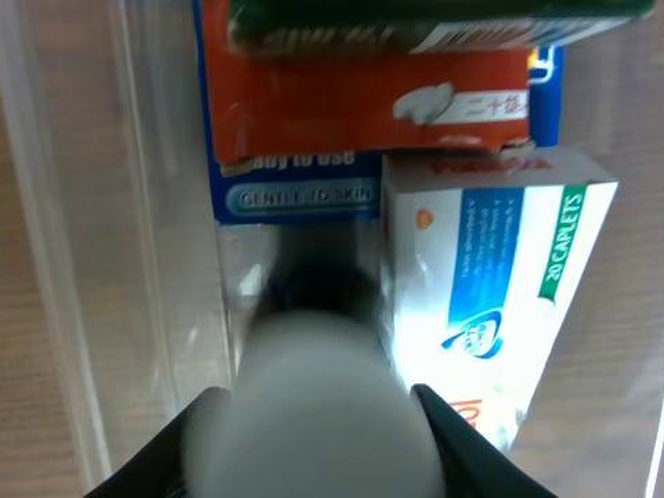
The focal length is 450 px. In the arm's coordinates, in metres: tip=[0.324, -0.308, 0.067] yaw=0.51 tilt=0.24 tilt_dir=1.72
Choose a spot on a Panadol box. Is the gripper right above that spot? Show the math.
Panadol box: pixel (493, 219)
Going straight down, the gripper lands at: (289, 293)
Error right in the picture ≈ 0.043 m
Error up in the picture ≈ 0.039 m
Picture right, in the arm's axes = (cos(yaw), sin(yaw)) = (cos(0.51), sin(0.51)) = (0.873, 0.488)
Picture up, in the arm's axes = (-sin(yaw), cos(yaw)) = (-0.488, 0.873)
Move = error right * picture right + error up * picture up = 0.043 * (0.873, 0.488) + 0.039 * (-0.488, 0.873) = (0.019, 0.055) m
Goal = tip + move = (0.324, -0.308) + (0.019, 0.055) = (0.343, -0.253) m
Distance to move = sqrt(0.019^2 + 0.055^2) = 0.058 m
Lined up (within 0.02 m)? 0.058 >= 0.02, so no
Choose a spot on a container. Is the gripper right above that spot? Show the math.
Container: pixel (152, 275)
Going straight down, the gripper lands at: (289, 293)
Error right in the picture ≈ -0.050 m
Error up in the picture ≈ 0.007 m
Picture right, in the arm's axes = (cos(yaw), sin(yaw)) = (cos(0.51), sin(0.51)) = (0.873, 0.488)
Picture up, in the arm's axes = (-sin(yaw), cos(yaw)) = (-0.488, 0.873)
Move = error right * picture right + error up * picture up = -0.050 * (0.873, 0.488) + 0.007 * (-0.488, 0.873) = (-0.047, -0.018) m
Goal = tip + move = (0.324, -0.308) + (-0.047, -0.018) = (0.277, -0.326) m
Distance to move = sqrt((-0.047)^2 + (-0.018)^2) = 0.050 m
Lined up (within 0.02 m)? 0.050 >= 0.02, so no
